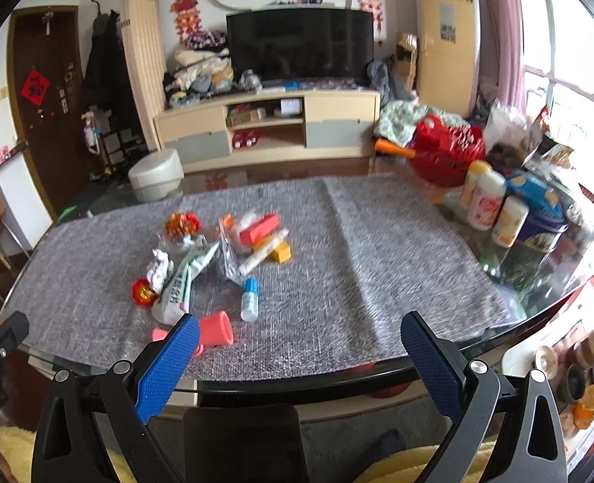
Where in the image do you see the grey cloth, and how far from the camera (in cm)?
(379, 264), 33.4 cm

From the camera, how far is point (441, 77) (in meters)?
1.298

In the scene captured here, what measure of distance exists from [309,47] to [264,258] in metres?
1.823

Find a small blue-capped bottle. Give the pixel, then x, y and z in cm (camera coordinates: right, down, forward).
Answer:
[250, 298], at (-5.4, 6.6, 28.0)

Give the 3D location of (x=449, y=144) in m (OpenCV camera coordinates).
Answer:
(0.349, -0.224, 0.459)

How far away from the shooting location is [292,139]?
65.14 inches

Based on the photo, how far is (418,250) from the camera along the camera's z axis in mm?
351

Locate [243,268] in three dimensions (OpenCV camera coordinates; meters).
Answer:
(-0.072, 0.036, 0.326)

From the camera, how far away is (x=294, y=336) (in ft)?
0.853

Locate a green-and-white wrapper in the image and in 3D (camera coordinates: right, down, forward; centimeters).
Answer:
[181, 282], at (-13.9, 4.9, 27.3)

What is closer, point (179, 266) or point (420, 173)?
point (179, 266)

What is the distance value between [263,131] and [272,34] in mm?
797

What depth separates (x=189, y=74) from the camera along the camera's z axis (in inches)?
53.20

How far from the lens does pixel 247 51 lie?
140.0cm

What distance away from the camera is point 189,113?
53.22 inches

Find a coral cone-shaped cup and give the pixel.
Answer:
(217, 329)

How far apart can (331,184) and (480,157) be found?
34.2cm

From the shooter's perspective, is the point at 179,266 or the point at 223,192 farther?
the point at 223,192

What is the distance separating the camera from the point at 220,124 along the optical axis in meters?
1.436

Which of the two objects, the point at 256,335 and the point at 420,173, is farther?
the point at 420,173

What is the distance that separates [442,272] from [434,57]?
6.113ft
